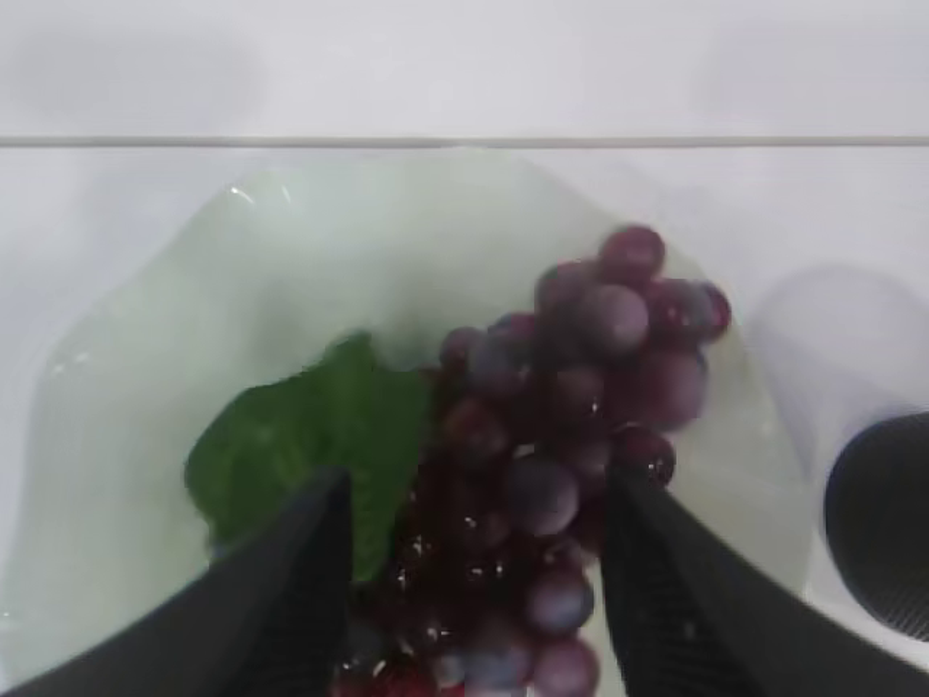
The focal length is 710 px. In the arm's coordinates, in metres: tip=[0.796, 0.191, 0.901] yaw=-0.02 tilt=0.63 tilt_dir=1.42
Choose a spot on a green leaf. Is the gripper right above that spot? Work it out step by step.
Green leaf: at (353, 414)
Spot straight below the gripper: (452, 512)
Offset right in the picture ≈ -0.027 m
Offset up in the picture ≈ 0.026 m
Picture right, in the arm's axes = (cos(yaw), sin(yaw)) = (cos(-0.02), sin(-0.02)) = (1.000, -0.020)
Picture up, in the arm's axes = (-sin(yaw), cos(yaw)) = (0.020, 1.000)
Move = offset right × picture right + offset up × picture up = -0.027 × (1.000, -0.020) + 0.026 × (0.020, 1.000) = (-0.026, 0.027) m
New position = tip + move = (0.796, 0.191) + (-0.026, 0.027) = (0.770, 0.218) m
Distance to move = √((-0.026)² + 0.027²) = 0.037 m
Lined up (within 0.02 m)? 0.037 ≥ 0.02, so no
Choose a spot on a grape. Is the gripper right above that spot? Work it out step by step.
Grape: at (540, 490)
Spot straight below the gripper: (452, 512)
Offset right in the picture ≈ 0.021 m
Offset up in the picture ≈ 0.006 m
Picture right, in the arm's axes = (cos(yaw), sin(yaw)) = (cos(-0.02), sin(-0.02)) = (1.000, -0.020)
Picture up, in the arm's axes = (-sin(yaw), cos(yaw)) = (0.020, 1.000)
Move = offset right × picture right + offset up × picture up = 0.021 × (1.000, -0.020) + 0.006 × (0.020, 1.000) = (0.021, 0.006) m
New position = tip + move = (0.796, 0.191) + (0.021, 0.006) = (0.817, 0.197) m
Distance to move = √(0.021² + 0.006²) = 0.022 m
Lined up (within 0.02 m)? 0.022 ≥ 0.02, so no
